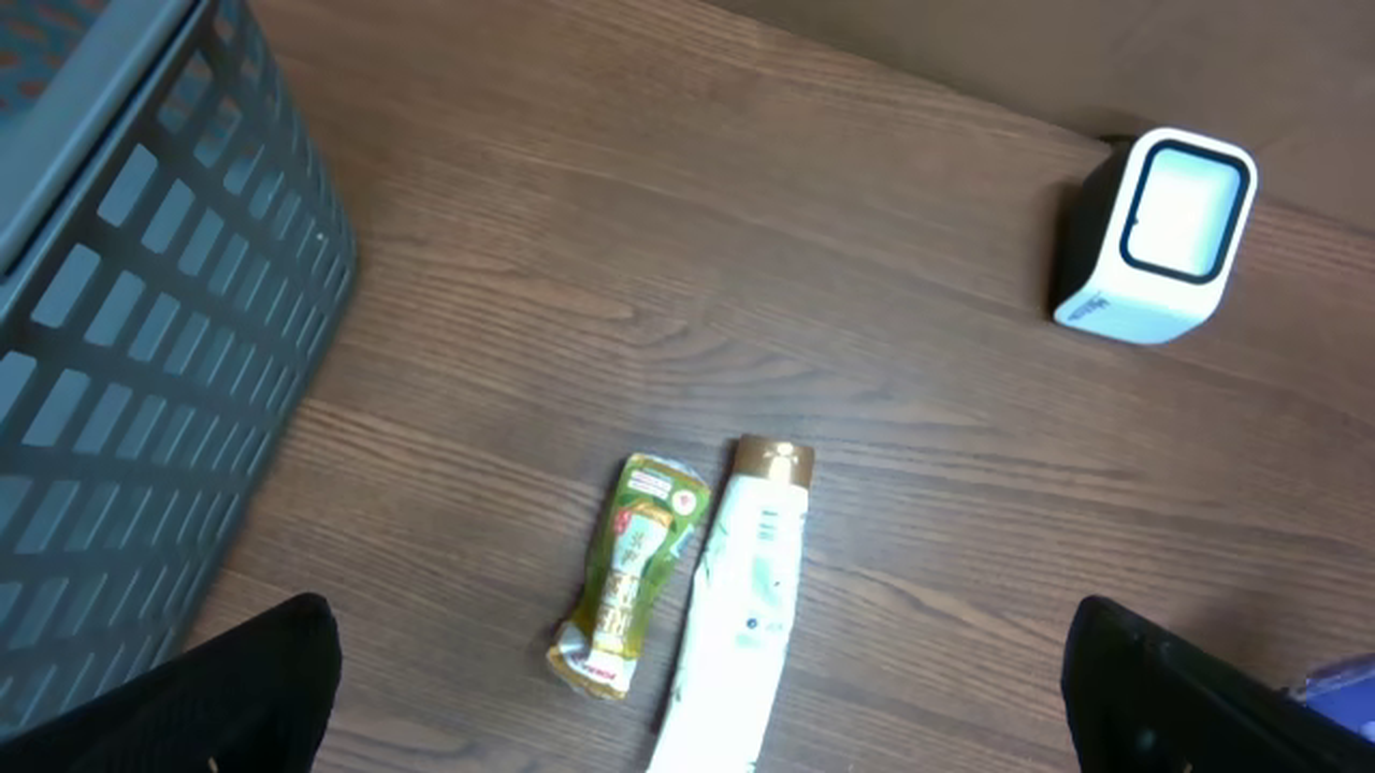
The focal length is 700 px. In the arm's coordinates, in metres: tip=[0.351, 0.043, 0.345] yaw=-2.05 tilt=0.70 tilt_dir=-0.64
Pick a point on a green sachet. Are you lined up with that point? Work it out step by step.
Green sachet: pixel (628, 567)
Going straight down, the gripper lands at: (612, 576)
Error right in the image ≈ 0.008 m
Error up in the image ≈ 0.004 m
Image right, in the arm's axes = (cos(yaw), sin(yaw)) = (cos(-2.05), sin(-2.05)) = (-0.461, -0.887)
Image up, in the arm's axes = (-sin(yaw), cos(yaw)) = (0.887, -0.461)
Move = error right · image right + error up · image up = 0.008 · (-0.461, -0.887) + 0.004 · (0.887, -0.461) = (0.000, -0.009) m
Target = tip + move = (0.351, 0.043) + (0.000, -0.009) = (0.351, 0.034) m
Distance to move = √(0.000² + (-0.009)²) = 0.009 m
Lined up (within 0.02 m)? 0.009 < 0.02, so yes
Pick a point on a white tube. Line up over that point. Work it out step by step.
White tube: pixel (735, 602)
Going straight down, the gripper lands at: (612, 576)
Error right in the image ≈ 0.072 m
Error up in the image ≈ -0.015 m
Image right, in the arm's axes = (cos(yaw), sin(yaw)) = (cos(-2.05), sin(-2.05)) = (-0.461, -0.887)
Image up, in the arm's axes = (-sin(yaw), cos(yaw)) = (0.887, -0.461)
Move = error right · image right + error up · image up = 0.072 · (-0.461, -0.887) + (-0.015) · (0.887, -0.461) = (-0.046, -0.057) m
Target = tip + move = (0.351, 0.043) + (-0.046, -0.057) = (0.305, -0.014) m
Distance to move = √((-0.046)² + (-0.057)²) = 0.073 m
Lined up to begin with (within 0.02 m)? 0.073 ≥ 0.02, so no
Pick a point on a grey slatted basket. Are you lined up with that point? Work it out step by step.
Grey slatted basket: pixel (129, 323)
Going straight down, the gripper lands at: (612, 576)
Error right in the image ≈ -0.176 m
Error up in the image ≈ 0.087 m
Image right, in the arm's axes = (cos(yaw), sin(yaw)) = (cos(-2.05), sin(-2.05)) = (-0.461, -0.887)
Image up, in the arm's axes = (-sin(yaw), cos(yaw)) = (0.887, -0.461)
Move = error right · image right + error up · image up = -0.176 · (-0.461, -0.887) + 0.087 · (0.887, -0.461) = (0.158, 0.116) m
Target = tip + move = (0.351, 0.043) + (0.158, 0.116) = (0.509, 0.159) m
Distance to move = √(0.158² + 0.116²) = 0.196 m
Lined up (within 0.02 m)? 0.196 ≥ 0.02, so no
